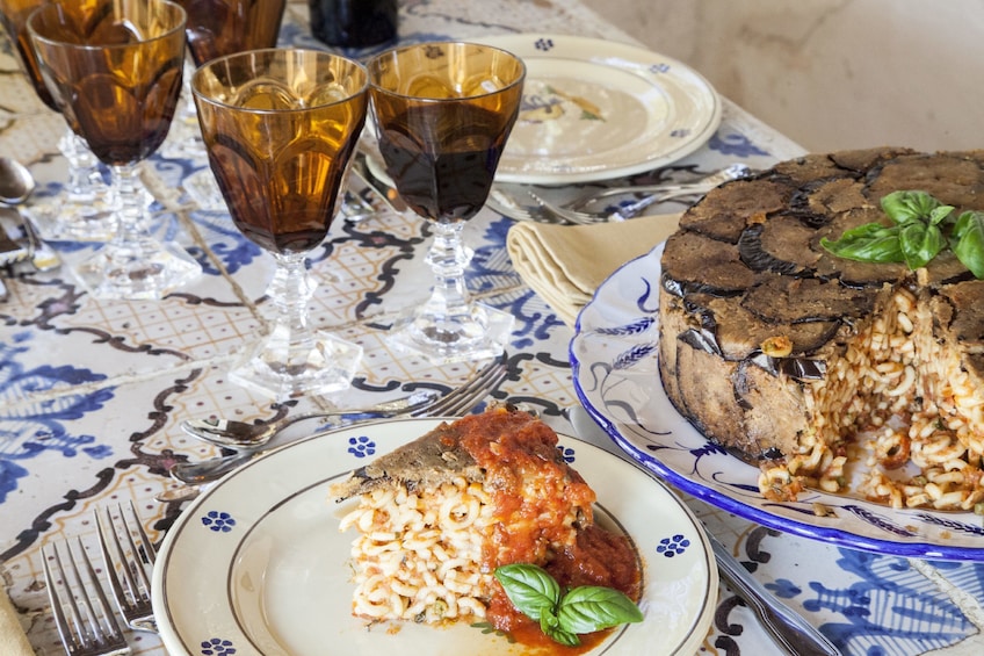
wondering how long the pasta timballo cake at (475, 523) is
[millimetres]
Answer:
123
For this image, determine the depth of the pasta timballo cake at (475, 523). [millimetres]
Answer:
705
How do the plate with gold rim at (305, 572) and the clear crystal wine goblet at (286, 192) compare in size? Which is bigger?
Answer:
plate with gold rim
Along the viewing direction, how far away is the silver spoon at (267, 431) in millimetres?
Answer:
813
